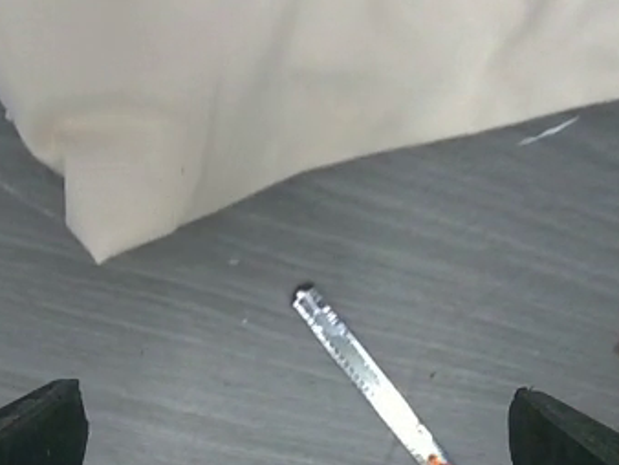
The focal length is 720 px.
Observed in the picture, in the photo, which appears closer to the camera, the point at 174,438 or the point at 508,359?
the point at 174,438

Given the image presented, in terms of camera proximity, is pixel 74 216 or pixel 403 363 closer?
pixel 74 216

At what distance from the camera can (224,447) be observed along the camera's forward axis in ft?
0.87

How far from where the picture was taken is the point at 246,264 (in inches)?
10.16

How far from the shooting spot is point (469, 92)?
25.4 centimetres

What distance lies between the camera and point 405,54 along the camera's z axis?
0.24 m

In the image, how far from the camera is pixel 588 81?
25.8 cm

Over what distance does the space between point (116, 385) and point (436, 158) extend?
142 millimetres

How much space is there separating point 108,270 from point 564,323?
178 mm

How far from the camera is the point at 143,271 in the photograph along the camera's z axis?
0.25 meters

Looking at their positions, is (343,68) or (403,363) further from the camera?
(403,363)

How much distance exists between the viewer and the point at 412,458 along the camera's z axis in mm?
282

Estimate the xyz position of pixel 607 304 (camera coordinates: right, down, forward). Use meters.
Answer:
(0.121, 0.030, 0.290)

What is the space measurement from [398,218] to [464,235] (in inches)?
1.07

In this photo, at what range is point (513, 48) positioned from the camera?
9.86 inches

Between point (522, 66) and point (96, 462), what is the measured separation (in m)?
0.21

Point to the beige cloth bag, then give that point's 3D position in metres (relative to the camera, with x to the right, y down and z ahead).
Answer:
(271, 24), at (-0.011, -0.062, 0.224)

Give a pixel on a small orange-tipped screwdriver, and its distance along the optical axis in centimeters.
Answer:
[383,403], 27.5 centimeters

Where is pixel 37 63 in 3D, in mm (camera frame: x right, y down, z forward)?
(-77, -47, 208)
